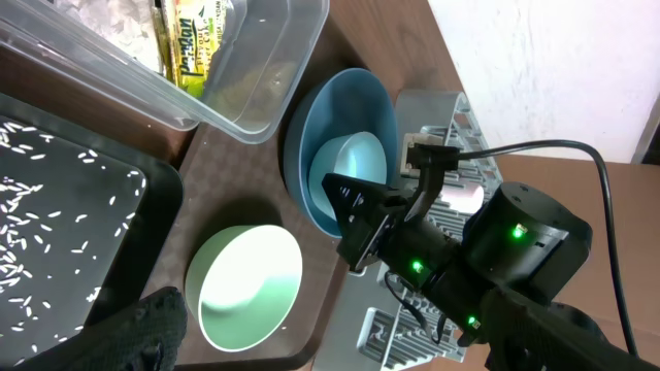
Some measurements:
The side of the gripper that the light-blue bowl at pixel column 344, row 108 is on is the right.
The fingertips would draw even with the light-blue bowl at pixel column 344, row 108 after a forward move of 364 mm.
